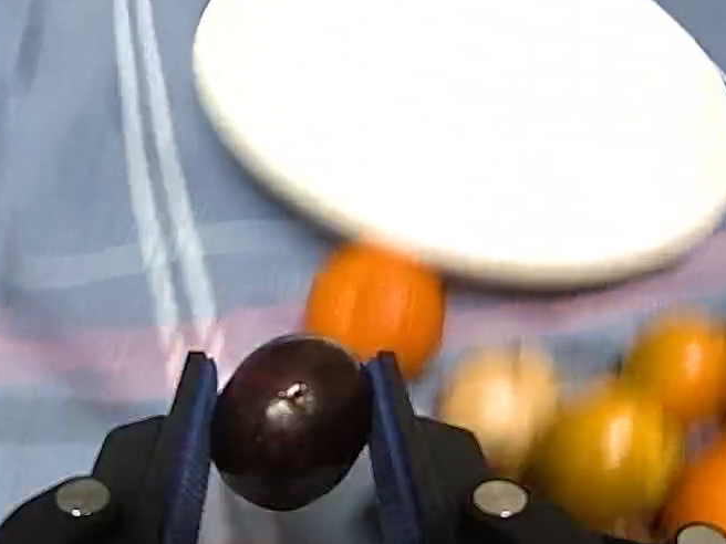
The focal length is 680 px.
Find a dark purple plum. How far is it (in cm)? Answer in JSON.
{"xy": [289, 436], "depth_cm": 10.2}
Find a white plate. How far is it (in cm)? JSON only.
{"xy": [466, 104], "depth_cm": 30.8}
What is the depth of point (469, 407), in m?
0.186
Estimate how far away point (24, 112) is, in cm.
29.9
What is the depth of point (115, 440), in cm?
9.4
